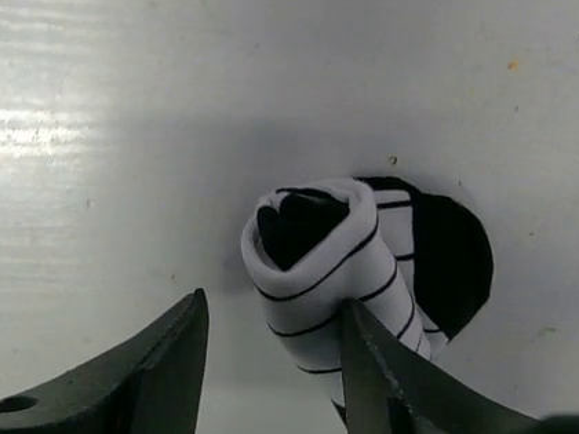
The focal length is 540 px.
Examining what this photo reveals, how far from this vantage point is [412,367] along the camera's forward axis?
9.3 cm

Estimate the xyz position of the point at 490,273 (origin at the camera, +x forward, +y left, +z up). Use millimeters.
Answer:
(179, -67, -19)

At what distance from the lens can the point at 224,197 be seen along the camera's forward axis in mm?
158

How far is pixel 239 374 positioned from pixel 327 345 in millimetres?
54

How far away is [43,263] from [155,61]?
0.222ft

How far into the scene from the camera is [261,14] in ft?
0.450

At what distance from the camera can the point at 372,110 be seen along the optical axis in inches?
6.05

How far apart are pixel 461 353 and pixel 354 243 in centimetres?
9.6

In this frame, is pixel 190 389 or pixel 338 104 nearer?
pixel 190 389

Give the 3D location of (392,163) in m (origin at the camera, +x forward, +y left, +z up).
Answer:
(0.162, -0.031, 0.016)

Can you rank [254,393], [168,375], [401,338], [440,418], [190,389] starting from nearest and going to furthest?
1. [440,418]
2. [168,375]
3. [190,389]
4. [401,338]
5. [254,393]

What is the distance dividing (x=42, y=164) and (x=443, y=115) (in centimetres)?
11.2

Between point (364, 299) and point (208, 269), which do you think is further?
point (208, 269)

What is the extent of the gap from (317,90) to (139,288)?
8.0 cm

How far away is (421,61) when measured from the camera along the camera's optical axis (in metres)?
0.150

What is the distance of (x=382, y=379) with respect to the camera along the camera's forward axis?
8.7 centimetres

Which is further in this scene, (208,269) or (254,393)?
(254,393)

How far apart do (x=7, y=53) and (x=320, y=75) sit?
0.254 ft

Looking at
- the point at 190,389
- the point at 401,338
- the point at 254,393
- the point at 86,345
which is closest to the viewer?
the point at 190,389

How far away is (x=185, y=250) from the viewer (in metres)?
0.163

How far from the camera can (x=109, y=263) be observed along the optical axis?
16.1 centimetres

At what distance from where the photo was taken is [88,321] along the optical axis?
168mm

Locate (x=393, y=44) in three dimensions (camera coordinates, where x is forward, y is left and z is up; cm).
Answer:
(14.6, -2.8, 4.6)
